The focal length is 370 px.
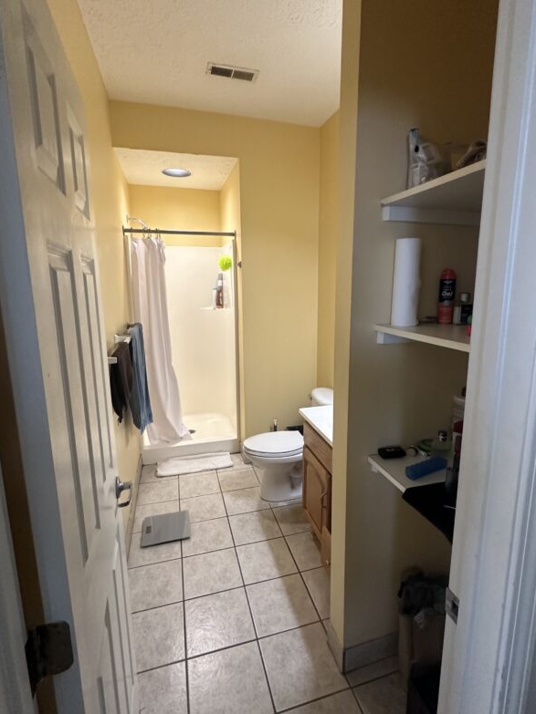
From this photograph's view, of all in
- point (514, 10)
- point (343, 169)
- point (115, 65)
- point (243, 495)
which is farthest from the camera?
point (243, 495)

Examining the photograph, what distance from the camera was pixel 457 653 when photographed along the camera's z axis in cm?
68

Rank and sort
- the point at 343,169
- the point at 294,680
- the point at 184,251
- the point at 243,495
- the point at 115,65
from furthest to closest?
the point at 184,251 > the point at 243,495 > the point at 115,65 > the point at 294,680 > the point at 343,169

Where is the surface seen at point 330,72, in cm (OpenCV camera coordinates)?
(36, -165, 207)

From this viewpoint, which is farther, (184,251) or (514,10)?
(184,251)

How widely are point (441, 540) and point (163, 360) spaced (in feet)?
8.36

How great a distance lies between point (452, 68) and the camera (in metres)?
1.15

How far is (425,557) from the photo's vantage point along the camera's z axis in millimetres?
1488

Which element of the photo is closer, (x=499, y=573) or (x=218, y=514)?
(x=499, y=573)

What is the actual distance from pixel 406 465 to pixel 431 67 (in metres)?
1.30

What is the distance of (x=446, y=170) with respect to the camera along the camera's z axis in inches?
43.1

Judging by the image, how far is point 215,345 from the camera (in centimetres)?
380

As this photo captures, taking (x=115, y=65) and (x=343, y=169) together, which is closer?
(x=343, y=169)

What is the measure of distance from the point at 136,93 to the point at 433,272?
2.24 m

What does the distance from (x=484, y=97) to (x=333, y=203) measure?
1.48 meters

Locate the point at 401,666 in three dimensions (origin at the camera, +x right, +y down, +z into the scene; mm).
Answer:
(519, 1194, 1416)

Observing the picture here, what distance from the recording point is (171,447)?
10.6 ft

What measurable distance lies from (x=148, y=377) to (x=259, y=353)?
1046mm

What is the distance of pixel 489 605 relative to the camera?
0.61 meters

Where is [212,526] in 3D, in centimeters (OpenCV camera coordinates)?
(-34, 107, 237)

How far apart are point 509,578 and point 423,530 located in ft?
3.22

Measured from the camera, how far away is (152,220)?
3.54 m

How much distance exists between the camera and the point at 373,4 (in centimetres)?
106
